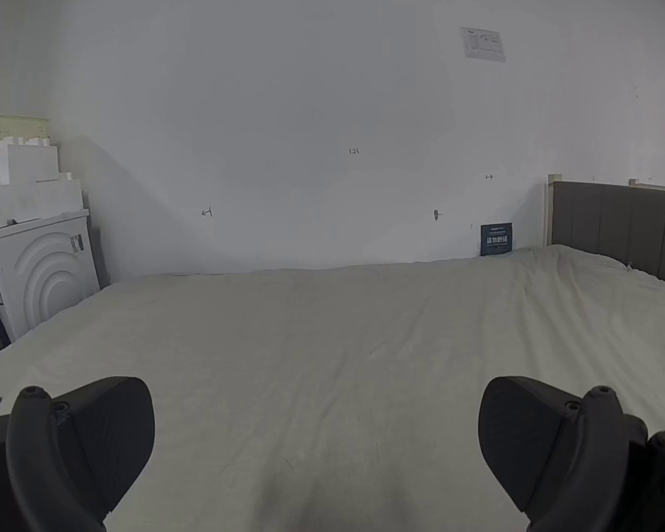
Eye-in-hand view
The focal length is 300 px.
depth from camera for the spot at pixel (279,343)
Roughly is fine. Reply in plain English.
Depth: 63 cm.
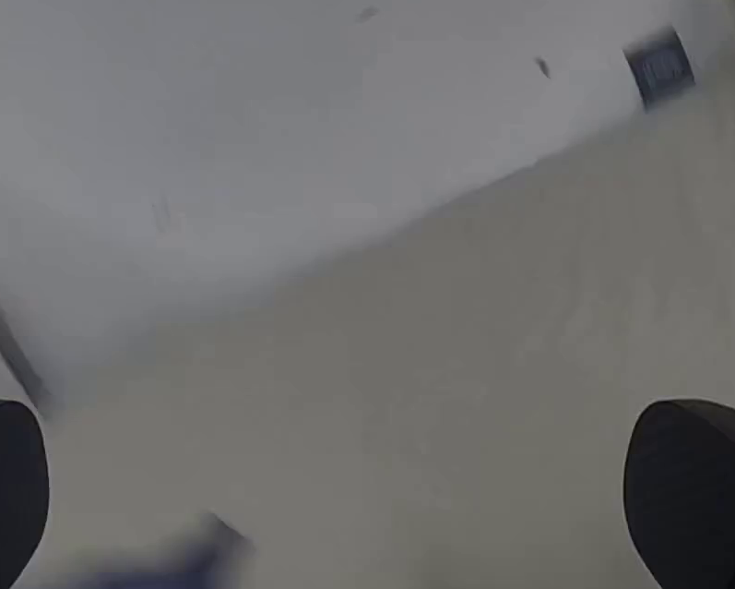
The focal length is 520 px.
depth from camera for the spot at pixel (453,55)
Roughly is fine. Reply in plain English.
Depth: 108 cm.
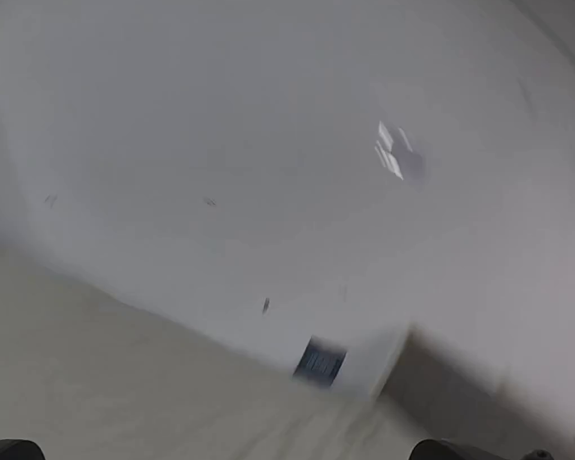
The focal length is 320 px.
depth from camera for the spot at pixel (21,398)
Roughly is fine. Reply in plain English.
Depth: 32 cm.
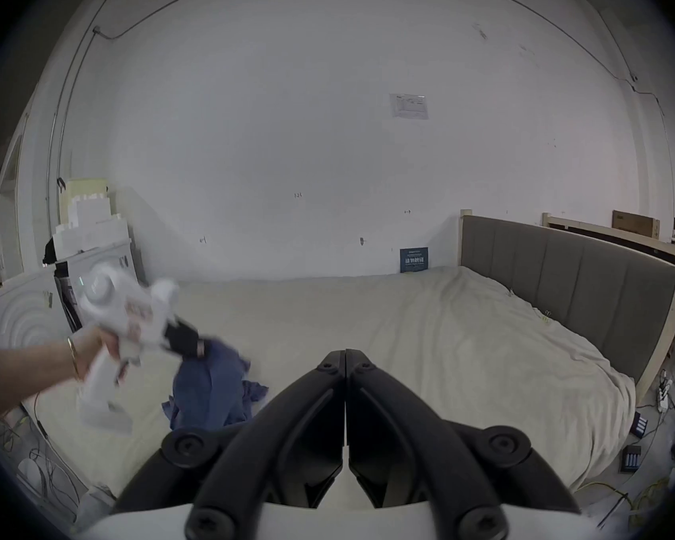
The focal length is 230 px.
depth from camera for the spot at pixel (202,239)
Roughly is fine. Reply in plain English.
Depth: 126 cm.
